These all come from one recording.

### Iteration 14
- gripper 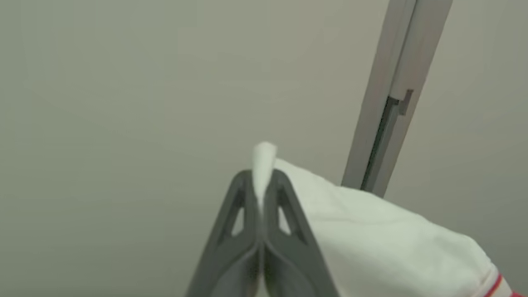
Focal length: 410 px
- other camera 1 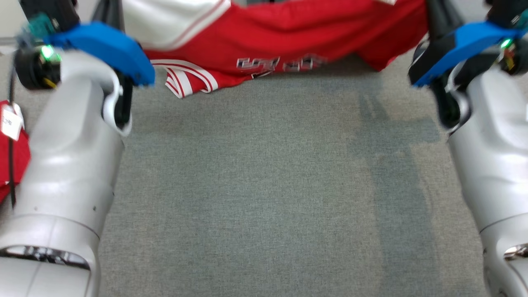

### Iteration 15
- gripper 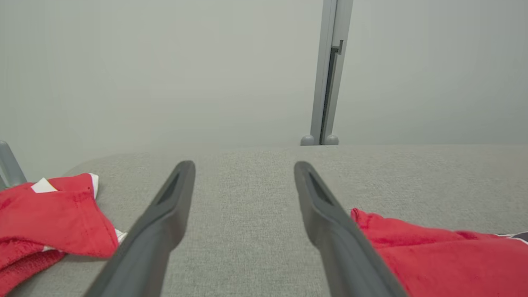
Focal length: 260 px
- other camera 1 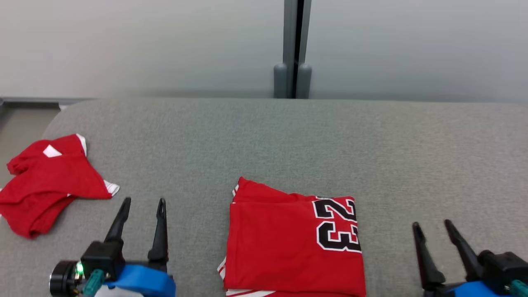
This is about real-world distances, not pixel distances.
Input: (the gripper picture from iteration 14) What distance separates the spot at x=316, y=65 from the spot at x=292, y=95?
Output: 47 millimetres.
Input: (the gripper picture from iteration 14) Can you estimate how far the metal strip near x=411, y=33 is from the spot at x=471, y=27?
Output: 68 millimetres.
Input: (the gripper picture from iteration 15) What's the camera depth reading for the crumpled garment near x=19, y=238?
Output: 223 millimetres.
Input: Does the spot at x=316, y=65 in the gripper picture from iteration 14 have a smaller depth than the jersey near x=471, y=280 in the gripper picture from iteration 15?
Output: No.
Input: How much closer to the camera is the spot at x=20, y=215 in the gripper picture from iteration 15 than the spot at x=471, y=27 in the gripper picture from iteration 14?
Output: 203 millimetres.
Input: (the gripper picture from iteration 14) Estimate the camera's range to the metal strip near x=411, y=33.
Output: 456 millimetres.
